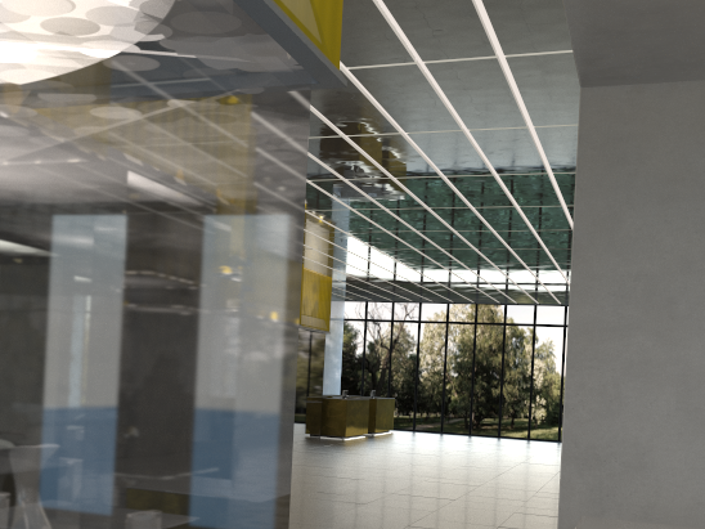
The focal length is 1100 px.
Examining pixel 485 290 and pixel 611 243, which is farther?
pixel 485 290

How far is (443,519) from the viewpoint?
18972mm

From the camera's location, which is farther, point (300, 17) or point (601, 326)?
point (601, 326)

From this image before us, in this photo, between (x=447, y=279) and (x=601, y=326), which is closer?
(x=601, y=326)

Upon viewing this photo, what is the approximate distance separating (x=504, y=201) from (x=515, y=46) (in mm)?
10520

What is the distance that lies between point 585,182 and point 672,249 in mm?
1055

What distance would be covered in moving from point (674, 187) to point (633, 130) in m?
0.70

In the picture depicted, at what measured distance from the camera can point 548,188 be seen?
21695mm

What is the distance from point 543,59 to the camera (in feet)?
43.8

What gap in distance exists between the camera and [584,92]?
489 inches

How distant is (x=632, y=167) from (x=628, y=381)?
214cm

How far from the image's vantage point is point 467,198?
75.4ft

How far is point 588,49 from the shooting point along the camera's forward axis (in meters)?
11.1

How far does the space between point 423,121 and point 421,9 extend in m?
4.84

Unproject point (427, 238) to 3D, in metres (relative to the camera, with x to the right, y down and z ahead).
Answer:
(1.82, -0.61, 29.75)

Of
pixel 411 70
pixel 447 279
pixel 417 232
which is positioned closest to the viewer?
pixel 411 70

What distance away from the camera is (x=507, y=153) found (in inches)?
731

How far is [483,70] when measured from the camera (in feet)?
45.1

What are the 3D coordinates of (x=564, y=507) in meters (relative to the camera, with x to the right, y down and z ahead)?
(2.10, 2.52, 11.98)

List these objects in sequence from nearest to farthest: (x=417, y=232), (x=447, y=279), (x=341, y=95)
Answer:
(x=341, y=95) < (x=417, y=232) < (x=447, y=279)

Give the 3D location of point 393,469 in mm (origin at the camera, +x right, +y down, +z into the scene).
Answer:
(1004, 5257, 28963)

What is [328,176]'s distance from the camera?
2075 cm

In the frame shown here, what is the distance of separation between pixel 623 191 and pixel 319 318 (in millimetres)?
28158
